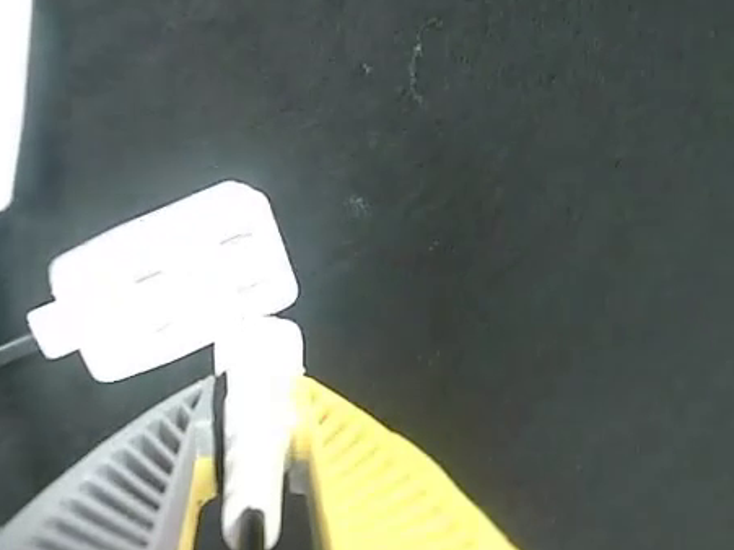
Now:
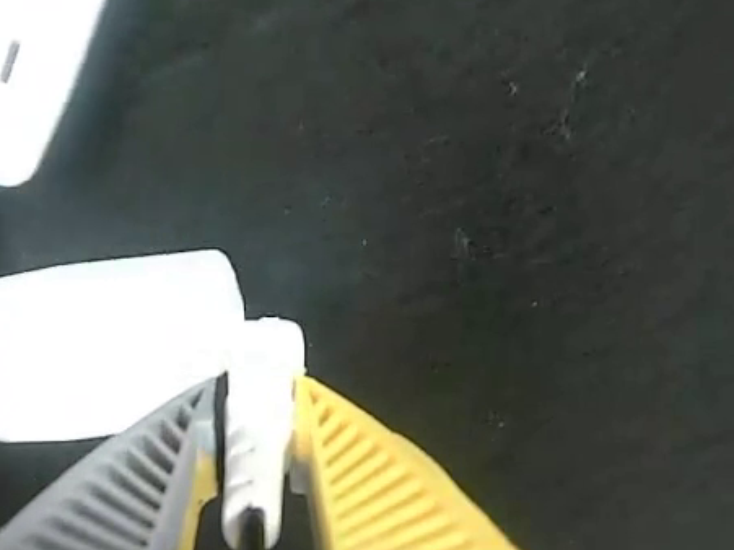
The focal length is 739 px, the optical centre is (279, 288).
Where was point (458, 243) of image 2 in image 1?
[351, 208]
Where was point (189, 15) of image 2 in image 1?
[94, 60]
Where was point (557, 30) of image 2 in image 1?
[388, 23]
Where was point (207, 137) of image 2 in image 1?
[128, 156]
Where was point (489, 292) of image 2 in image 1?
[386, 244]
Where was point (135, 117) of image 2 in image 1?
[66, 150]
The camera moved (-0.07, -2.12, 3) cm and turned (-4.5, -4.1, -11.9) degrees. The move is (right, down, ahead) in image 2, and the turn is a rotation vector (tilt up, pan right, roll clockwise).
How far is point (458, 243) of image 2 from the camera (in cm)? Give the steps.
Match in image 1: (351, 208)
Lens distortion: small
Without the rotation = (351, 208) rotated by (4.5, 4.1, 11.9) degrees = (427, 170)
Parallax in y = 170 − 243 = -73 px
Pixels from centre = 170 − 288 = -118 px
Depth = (focal length × move down − pixels from centre × move ahead) / parallax = (739 × (-2.12) − (-118) × 3) / (-73) = (-1566.68 − (-354)) / (-73) = -1212.68 / (-73) = 16.6 cm
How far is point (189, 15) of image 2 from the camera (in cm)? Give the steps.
Match in image 1: (94, 60)
Lens distortion: small
Without the rotation = (94, 60) rotated by (4.5, 4.1, 11.9) degrees = (202, -30)
Parallax in y = -30 − 15 = -45 px
Pixels from centre = -30 − 288 = -318 px
Depth = (focal length × move down − pixels from centre × move ahead) / parallax = (739 × (-2.12) − (-318) × 3) / (-45) = (-1566.68 − (-954)) / (-45) = -612.68 / (-45) = 13.6 cm
